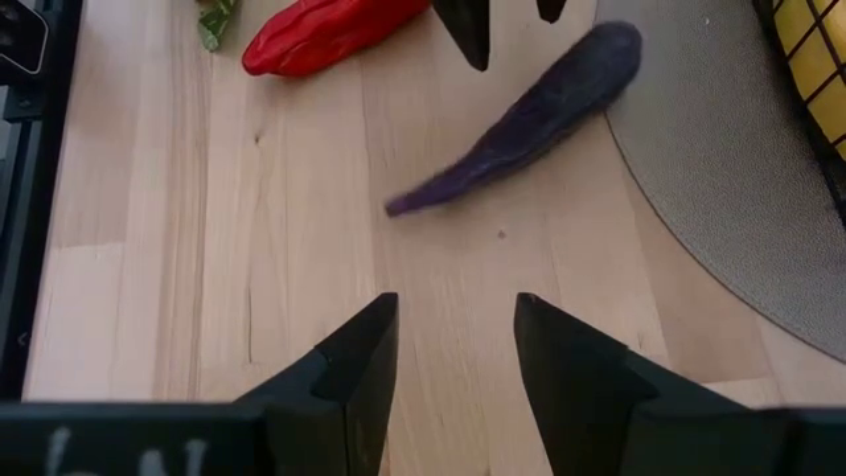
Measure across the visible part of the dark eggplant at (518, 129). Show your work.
Actual size ≈ 3.1 cm
Opposite edges: (505, 113), (541, 156)
Size in pixels = √((541 − 505)² + (156 − 113)²) = 56 px
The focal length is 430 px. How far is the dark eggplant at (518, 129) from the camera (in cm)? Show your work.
Depth = focal length × actual size / size in pixels = 430 × 3.1 / 56 = 23.8 cm
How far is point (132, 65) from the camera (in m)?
0.277
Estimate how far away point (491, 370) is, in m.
0.213
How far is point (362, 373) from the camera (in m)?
0.065
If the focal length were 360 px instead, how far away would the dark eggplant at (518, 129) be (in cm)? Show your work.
Depth = focal length × actual size / size in pixels = 360 × 3.1 / 56 = 19.9 cm
